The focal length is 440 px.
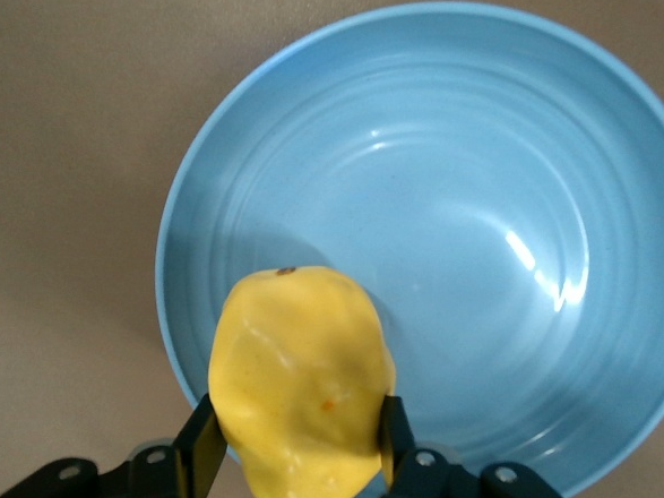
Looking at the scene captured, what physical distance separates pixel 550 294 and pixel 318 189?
10.2cm

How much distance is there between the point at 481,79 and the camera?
15.7cm

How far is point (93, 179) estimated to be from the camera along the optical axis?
0.184 meters

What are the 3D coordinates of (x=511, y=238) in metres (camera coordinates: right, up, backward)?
(0.071, 0.004, -0.172)

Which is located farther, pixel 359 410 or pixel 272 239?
pixel 272 239

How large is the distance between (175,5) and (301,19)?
49mm

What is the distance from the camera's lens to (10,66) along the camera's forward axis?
17.7cm

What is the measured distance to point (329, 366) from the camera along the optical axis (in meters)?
0.137

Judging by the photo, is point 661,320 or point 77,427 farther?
point 77,427

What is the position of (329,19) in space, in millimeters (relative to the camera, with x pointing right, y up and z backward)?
(-1, 86, -166)

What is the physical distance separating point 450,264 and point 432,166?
39 millimetres

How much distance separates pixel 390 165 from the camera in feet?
0.557

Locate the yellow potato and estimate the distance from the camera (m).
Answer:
(302,392), 0.135 m

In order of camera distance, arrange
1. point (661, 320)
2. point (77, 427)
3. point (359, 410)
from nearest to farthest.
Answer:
point (359, 410) → point (661, 320) → point (77, 427)

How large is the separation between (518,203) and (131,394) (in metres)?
0.189

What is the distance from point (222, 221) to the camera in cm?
16.9

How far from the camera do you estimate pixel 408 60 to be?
6.11 inches

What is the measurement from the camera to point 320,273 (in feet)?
0.504
